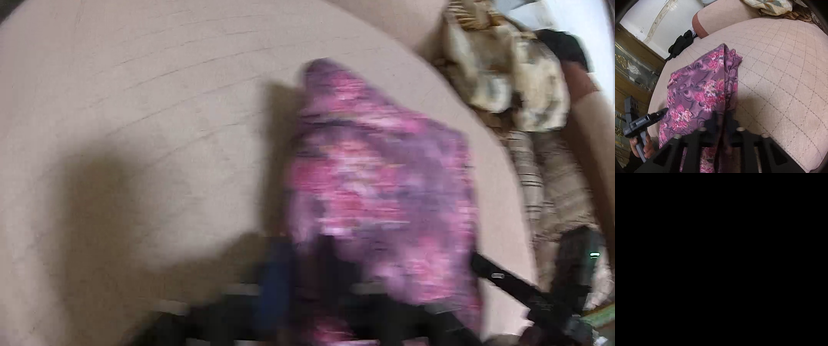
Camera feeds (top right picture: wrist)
The purple floral cloth seen at 700,86 or the black garment seen at 680,43: which one is farther away from the camera? Return JSON. -> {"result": "black garment"}
Quick sanity check: the quilted pink bed seen at 781,74 more than 1.7 inches out from the camera? Return JSON. -> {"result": true}
Which is the more faraway one, point 745,43 or point 727,68? Return JSON. -> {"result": "point 745,43"}
If I'm looking through this camera, how far away is point 775,84? Give it in inches. Return JSON. -> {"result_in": 4.4}
Find the real distance, not the image one, between point 682,71 and point 727,68. Give it in inches. Return JSON. -> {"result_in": 4.1}
